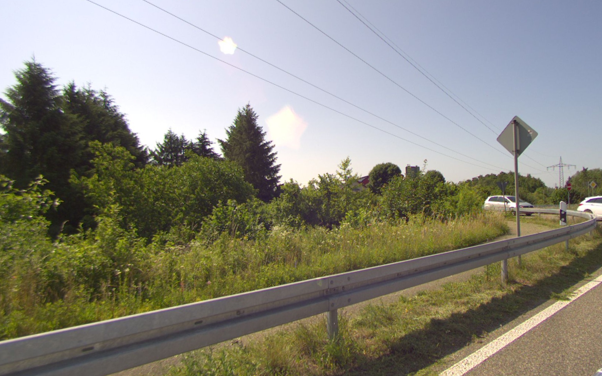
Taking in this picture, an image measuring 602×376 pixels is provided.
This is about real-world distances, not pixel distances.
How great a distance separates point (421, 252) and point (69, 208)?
25987 millimetres

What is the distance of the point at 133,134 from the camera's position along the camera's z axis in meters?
43.0

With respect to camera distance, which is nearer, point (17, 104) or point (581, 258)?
point (581, 258)

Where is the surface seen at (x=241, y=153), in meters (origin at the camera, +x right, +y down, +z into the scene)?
(-6.65, -3.79, 41.80)

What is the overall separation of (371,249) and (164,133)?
6030cm

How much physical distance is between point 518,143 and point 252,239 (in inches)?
239

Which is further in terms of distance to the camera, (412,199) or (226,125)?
(226,125)

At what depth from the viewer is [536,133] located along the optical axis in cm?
682

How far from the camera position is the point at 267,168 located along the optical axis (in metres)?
40.7

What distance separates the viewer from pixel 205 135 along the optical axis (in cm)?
6728

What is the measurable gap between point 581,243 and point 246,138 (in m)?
36.9

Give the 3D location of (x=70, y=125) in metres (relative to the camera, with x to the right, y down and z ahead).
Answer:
(-19.00, -4.97, 31.09)

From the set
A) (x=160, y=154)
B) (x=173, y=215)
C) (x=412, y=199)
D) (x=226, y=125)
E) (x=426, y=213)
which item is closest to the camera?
(x=426, y=213)

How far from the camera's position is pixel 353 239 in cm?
887

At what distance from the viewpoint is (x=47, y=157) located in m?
25.1

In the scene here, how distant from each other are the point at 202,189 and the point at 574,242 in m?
19.4

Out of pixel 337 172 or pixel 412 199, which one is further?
pixel 337 172

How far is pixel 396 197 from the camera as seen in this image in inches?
686

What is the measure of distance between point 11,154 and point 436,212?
25659 mm

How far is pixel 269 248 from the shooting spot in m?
8.21

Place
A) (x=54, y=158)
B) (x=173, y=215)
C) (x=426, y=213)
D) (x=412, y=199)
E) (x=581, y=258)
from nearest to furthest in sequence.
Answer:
(x=581, y=258) → (x=426, y=213) → (x=412, y=199) → (x=173, y=215) → (x=54, y=158)

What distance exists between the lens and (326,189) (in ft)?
76.4

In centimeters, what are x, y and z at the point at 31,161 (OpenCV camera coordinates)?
(-1886, -182, 2647)
